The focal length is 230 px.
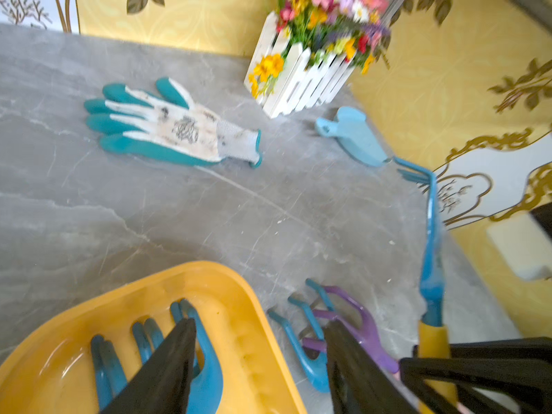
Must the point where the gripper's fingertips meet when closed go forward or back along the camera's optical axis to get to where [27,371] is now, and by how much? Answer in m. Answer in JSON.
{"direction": "forward", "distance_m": 0.032}

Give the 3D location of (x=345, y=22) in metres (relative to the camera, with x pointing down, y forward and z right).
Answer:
(-0.250, 0.338, 0.099)

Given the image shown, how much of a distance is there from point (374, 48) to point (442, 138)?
270 millimetres

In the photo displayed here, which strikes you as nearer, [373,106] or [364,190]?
[364,190]

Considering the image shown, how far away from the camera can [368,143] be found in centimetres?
52.3

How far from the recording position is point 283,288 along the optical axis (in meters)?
0.281

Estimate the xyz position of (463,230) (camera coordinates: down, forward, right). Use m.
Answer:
(0.048, 0.546, 0.407)

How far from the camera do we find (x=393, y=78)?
60.6cm

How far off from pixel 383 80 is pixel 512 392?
2.148ft

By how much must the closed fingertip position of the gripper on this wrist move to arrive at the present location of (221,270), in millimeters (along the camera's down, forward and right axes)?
(1, 93, -37)

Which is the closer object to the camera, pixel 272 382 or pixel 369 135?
pixel 272 382

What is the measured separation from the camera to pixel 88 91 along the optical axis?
27.9 centimetres

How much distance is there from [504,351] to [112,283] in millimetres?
299

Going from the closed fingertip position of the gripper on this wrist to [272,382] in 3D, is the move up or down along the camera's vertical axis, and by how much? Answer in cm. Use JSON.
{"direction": "down", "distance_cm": 8.5}

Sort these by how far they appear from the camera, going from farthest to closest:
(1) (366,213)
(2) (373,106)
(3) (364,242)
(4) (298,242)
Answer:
(2) (373,106)
(1) (366,213)
(3) (364,242)
(4) (298,242)

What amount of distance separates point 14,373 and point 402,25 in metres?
0.803

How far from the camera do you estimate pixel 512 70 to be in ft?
1.481

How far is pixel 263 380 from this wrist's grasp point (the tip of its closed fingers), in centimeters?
14.2

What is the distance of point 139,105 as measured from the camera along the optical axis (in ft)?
0.896

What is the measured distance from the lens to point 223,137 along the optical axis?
0.329 m

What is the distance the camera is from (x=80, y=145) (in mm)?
245

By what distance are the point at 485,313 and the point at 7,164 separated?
692mm

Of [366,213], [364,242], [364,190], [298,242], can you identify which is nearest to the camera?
[298,242]

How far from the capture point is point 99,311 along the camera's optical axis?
0.151 metres

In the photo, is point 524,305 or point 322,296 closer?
point 322,296

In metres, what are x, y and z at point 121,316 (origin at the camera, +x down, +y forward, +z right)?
(0.087, 0.187, -0.131)

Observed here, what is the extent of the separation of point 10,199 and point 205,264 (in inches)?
7.77
